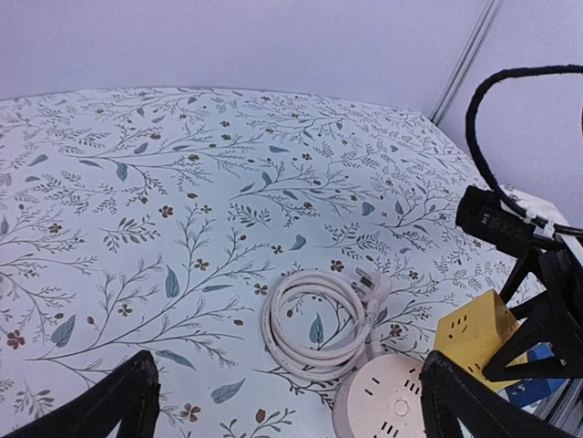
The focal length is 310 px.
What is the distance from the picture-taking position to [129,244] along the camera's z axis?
11.14 inches

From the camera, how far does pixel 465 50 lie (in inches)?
27.07

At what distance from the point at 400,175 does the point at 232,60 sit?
38.0 centimetres

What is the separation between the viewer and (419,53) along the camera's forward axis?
2.178 feet

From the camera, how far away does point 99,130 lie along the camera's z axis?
0.392m

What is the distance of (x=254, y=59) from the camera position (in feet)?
1.824

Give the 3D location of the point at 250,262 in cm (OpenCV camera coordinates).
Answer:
(-3.9, 4.9, 31.0)

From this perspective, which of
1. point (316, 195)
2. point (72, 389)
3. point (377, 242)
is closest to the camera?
point (72, 389)

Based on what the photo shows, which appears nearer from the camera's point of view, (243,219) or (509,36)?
(243,219)

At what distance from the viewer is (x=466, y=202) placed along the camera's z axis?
172 mm

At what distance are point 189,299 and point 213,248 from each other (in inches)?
2.54

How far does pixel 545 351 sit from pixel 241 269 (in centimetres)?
35.6

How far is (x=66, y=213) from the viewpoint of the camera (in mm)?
282

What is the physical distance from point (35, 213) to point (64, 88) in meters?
0.316

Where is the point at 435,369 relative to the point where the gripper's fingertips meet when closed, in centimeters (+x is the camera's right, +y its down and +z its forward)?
(4.7, -0.3, -0.9)

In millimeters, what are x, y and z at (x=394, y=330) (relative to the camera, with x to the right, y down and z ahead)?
(110, 122, 296)

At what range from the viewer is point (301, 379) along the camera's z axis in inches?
9.41

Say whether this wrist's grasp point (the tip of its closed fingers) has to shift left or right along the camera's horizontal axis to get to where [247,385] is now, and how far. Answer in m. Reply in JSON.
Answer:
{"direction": "left", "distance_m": 0.034}

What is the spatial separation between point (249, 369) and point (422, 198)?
1.286 feet

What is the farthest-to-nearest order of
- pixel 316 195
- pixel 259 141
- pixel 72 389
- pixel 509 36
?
1. pixel 509 36
2. pixel 259 141
3. pixel 316 195
4. pixel 72 389

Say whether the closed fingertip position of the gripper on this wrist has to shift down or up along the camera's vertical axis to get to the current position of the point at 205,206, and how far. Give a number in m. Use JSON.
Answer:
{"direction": "up", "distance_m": 0.061}

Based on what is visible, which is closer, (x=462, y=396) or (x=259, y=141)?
(x=462, y=396)

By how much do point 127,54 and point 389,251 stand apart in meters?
0.535

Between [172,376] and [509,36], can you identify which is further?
[509,36]

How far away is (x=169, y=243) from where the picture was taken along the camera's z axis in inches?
11.77

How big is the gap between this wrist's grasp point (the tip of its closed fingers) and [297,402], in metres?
0.165

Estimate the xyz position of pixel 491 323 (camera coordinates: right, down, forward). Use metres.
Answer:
(0.142, 0.077, 0.177)
